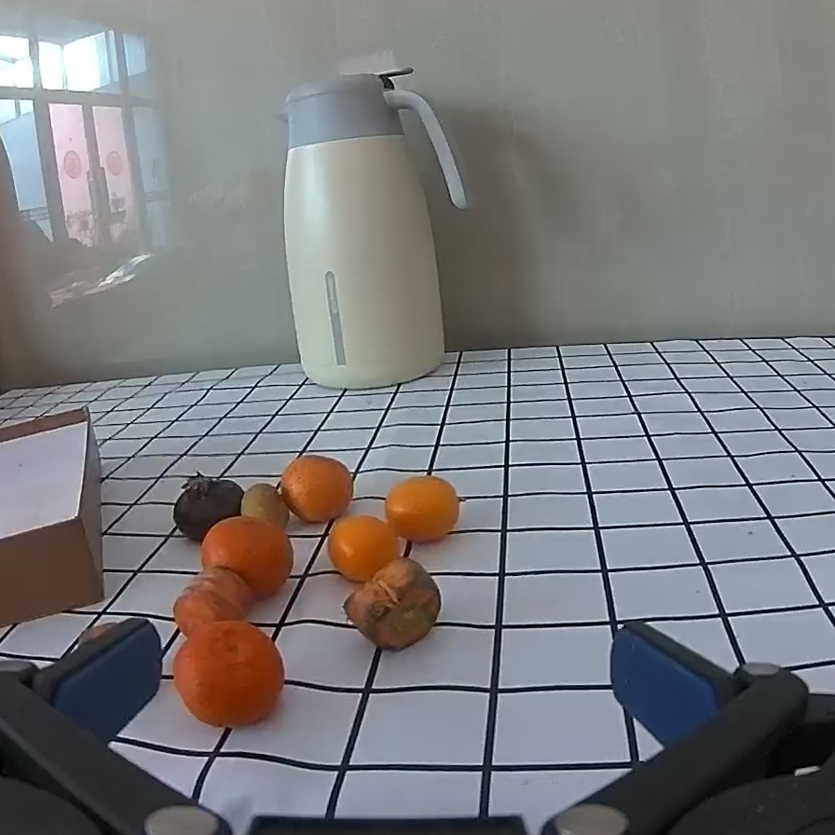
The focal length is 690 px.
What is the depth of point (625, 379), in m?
0.550
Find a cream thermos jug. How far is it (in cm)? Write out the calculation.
Location: (361, 256)
Opposite edges: (284, 230), (431, 230)
Span in the image = 431 - 284 = 147 px
Physical span ≈ 12.7 cm
Depth = focal length × physical span / span in the image = 690 × 12.7 / 147 = 59.6 cm
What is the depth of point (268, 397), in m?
0.616
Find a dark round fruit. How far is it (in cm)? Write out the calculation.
Location: (206, 499)
Opposite edges: (175, 524), (235, 482)
Span in the image = √((235 - 175)² + (524 - 482)²) = 73 px
Physical span ≈ 4.1 cm
Depth = focal length × physical span / span in the image = 690 × 4.1 / 73 = 38.8 cm
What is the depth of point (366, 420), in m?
0.532
